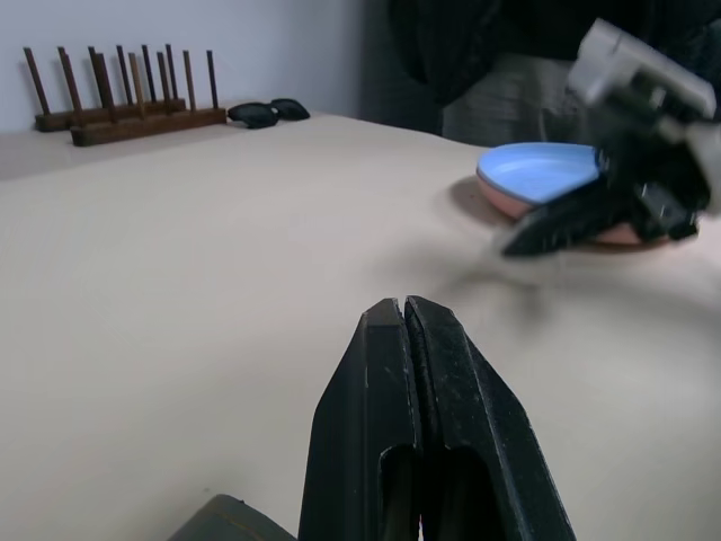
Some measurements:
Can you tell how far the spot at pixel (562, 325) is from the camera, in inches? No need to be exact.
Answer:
10 inches
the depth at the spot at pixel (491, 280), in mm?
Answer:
283 millimeters
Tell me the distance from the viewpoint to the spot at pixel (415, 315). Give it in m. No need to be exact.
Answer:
0.08 meters
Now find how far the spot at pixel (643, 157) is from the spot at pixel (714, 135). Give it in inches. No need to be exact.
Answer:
1 inch
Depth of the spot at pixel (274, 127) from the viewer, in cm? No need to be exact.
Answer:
65 centimeters
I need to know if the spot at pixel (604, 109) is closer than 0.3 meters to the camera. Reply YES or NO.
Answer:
YES
